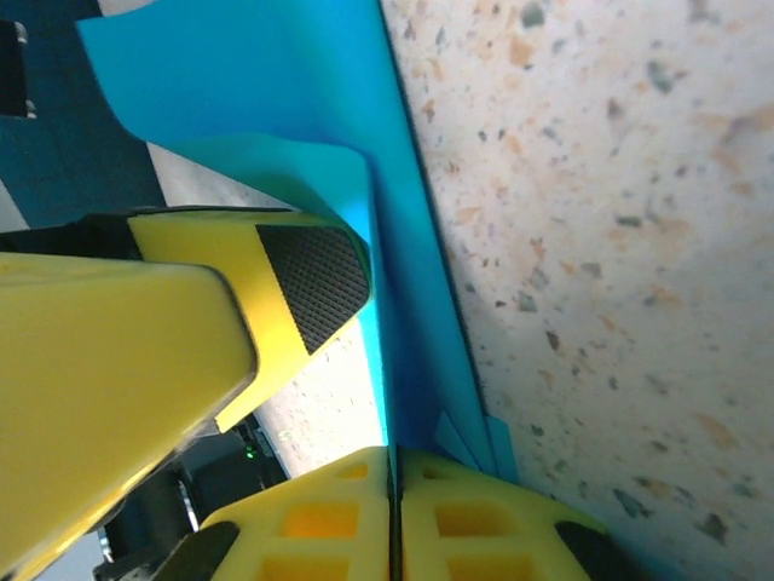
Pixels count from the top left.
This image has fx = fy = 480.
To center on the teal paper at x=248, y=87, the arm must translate left.
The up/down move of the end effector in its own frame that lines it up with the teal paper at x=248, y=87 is 2.7 in up.
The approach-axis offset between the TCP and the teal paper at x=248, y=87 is 1.5 in.
